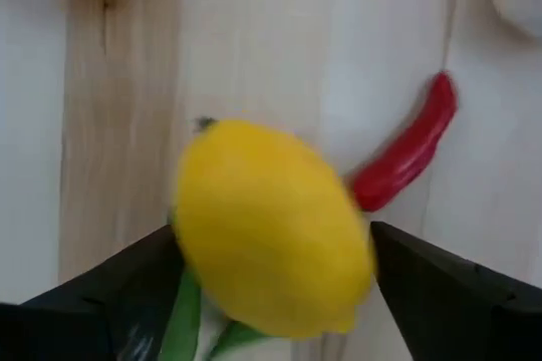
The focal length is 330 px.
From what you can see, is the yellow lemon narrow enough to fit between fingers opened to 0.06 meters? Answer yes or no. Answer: Yes.
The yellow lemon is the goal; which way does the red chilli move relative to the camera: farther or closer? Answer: Closer.
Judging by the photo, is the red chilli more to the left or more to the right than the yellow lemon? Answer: Right.
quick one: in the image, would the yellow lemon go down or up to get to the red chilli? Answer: Up.
